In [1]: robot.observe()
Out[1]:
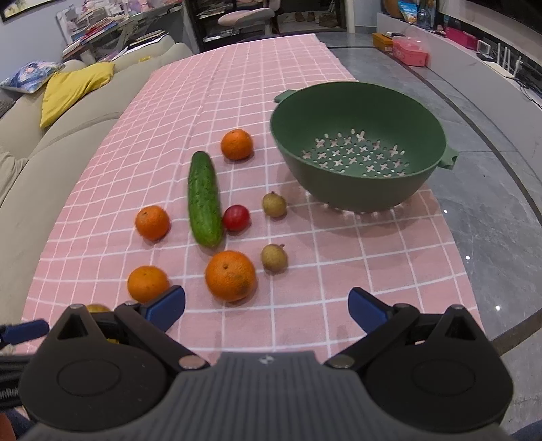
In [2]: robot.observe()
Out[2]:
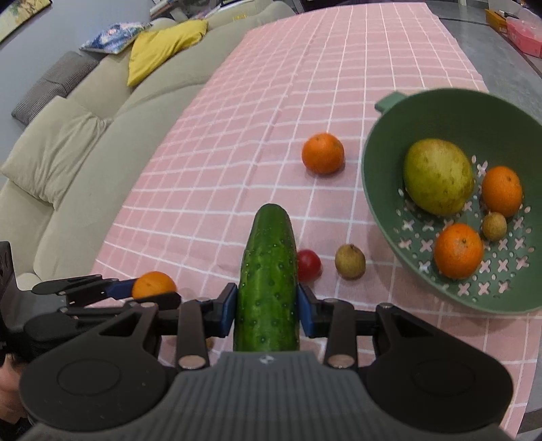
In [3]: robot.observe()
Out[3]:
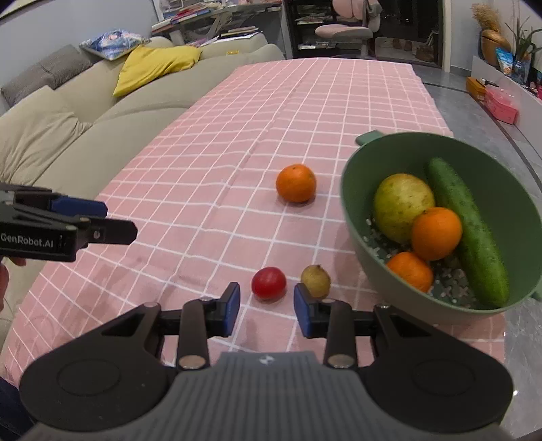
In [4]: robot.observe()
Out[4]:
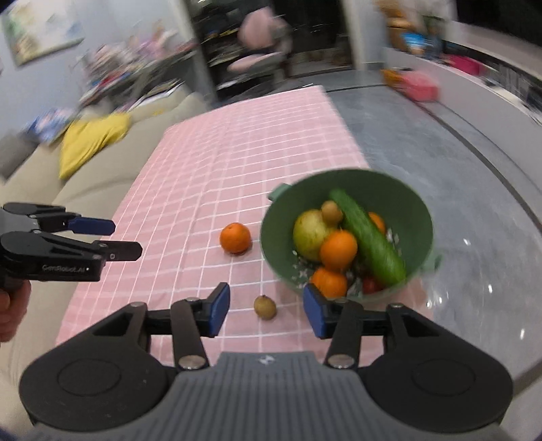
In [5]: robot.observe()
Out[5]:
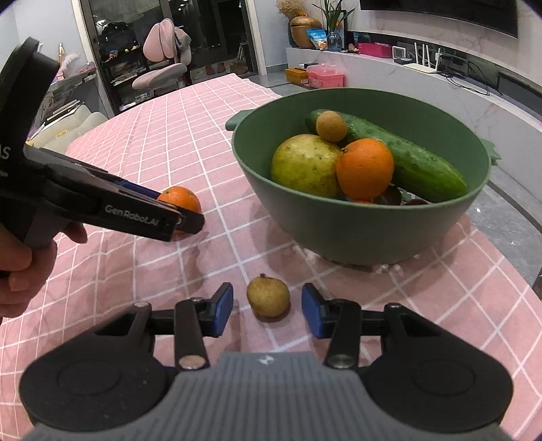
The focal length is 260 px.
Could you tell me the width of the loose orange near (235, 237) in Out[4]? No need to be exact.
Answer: 49 mm
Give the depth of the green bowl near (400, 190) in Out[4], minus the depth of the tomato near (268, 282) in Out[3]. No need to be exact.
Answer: 78 mm
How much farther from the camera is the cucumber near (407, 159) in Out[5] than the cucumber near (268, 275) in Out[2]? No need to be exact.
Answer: 34 mm
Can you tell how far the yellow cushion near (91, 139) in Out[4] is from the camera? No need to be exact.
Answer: 1065 mm
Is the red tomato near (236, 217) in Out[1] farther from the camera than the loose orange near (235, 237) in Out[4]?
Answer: no
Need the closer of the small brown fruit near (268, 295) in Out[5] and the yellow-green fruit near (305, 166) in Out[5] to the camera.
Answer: the small brown fruit
